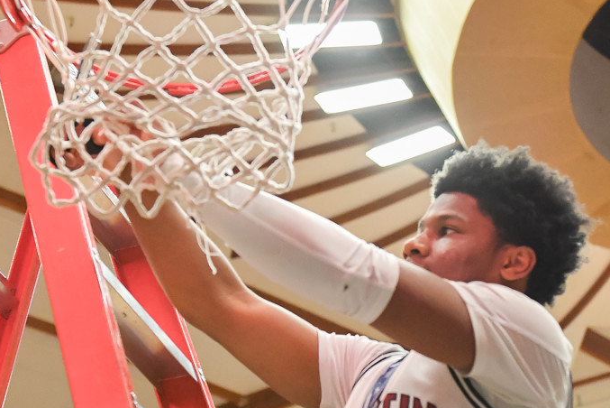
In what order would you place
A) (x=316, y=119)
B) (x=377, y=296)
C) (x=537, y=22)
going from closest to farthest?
(x=377, y=296) < (x=537, y=22) < (x=316, y=119)

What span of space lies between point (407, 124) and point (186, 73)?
5.93 m

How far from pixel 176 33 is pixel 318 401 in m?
1.09

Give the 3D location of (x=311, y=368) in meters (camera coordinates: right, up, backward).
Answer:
(0.02, -0.43, -2.87)

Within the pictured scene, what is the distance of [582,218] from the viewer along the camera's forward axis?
2.99 metres

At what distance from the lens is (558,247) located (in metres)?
2.86

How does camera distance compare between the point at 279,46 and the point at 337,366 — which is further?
the point at 279,46

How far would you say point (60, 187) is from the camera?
9.17ft

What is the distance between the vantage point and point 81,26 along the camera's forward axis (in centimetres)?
681

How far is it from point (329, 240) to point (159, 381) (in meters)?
1.07

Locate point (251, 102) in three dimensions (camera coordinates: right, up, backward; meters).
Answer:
(-0.12, 0.23, -2.44)

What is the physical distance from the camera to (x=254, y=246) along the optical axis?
2010mm

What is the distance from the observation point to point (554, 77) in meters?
7.07

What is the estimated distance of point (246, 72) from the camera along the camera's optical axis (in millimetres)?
2495

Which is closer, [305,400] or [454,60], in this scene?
[305,400]

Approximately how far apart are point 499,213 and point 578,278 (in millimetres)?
6663

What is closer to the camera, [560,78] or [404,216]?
[560,78]

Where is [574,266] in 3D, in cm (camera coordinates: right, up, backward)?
(71, -17, -294)

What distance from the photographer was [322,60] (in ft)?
25.0

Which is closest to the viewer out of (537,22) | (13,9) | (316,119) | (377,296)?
(377,296)

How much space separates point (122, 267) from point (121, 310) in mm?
484

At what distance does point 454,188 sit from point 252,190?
0.99m

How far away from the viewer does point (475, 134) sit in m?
7.38
